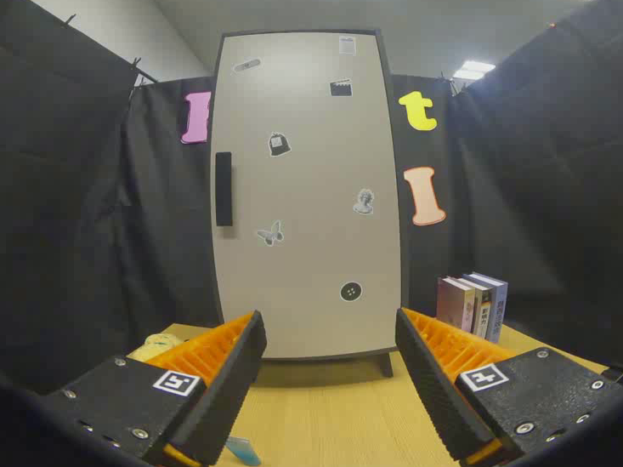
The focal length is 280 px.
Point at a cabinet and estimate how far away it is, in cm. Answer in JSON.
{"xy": [308, 202], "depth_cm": 49.2}
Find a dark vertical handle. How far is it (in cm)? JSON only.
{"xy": [223, 188], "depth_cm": 47.1}
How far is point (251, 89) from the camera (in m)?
0.503
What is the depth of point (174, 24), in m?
1.857
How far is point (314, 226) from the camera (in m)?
0.488
